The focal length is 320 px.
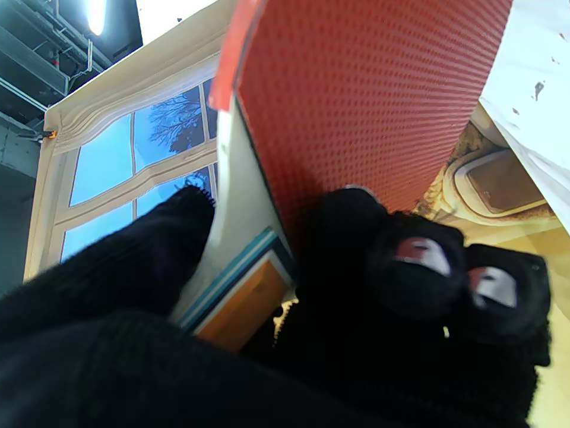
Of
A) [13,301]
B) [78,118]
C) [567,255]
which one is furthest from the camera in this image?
[78,118]

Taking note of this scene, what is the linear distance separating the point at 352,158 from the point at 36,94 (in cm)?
337.2

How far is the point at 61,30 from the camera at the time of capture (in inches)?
107.81

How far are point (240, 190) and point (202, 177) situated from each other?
0.645 metres

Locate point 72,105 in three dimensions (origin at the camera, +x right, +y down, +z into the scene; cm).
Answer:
(-66.8, -34.1, 101.8)

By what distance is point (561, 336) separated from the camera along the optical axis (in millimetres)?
393

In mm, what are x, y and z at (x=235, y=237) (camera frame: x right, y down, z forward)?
(-11, 5, 76)

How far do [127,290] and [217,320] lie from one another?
0.022 metres

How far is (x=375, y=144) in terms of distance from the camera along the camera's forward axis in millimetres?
113

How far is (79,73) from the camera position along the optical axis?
115.79 inches

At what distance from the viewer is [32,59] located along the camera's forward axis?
99.34 inches

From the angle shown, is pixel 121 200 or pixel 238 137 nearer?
pixel 238 137

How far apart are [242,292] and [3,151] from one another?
10.156 feet

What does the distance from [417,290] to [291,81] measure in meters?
0.054

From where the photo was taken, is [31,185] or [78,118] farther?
[31,185]

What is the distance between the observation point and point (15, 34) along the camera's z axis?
8.095ft

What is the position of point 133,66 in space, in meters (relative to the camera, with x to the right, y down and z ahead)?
(-0.453, -0.439, 0.970)

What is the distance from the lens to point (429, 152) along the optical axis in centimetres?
15.6

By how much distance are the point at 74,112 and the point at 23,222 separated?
230.5cm

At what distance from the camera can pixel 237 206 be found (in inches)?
2.89

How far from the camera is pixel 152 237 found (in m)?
0.071

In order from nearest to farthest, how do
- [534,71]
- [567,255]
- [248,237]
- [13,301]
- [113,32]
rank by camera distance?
[13,301] → [248,237] → [534,71] → [567,255] → [113,32]

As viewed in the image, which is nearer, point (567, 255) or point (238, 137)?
point (238, 137)
